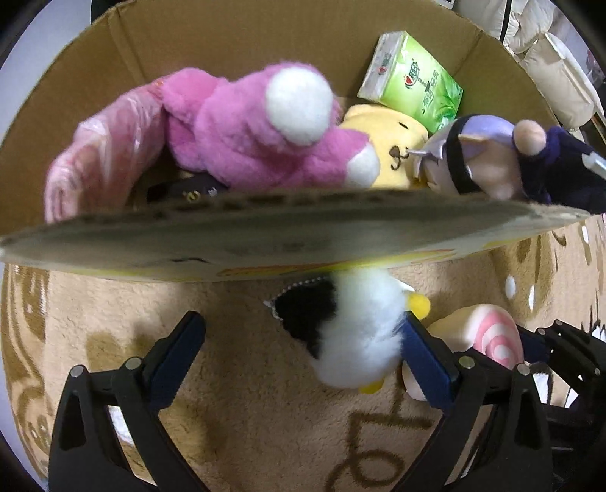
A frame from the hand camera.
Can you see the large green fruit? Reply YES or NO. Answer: NO
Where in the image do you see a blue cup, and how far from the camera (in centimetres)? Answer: not in the image
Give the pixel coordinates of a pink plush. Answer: (x=257, y=125)
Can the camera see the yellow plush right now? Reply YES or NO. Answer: YES
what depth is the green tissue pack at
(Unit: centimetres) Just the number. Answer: 9.9
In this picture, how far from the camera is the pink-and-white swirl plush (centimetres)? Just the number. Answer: 8.6
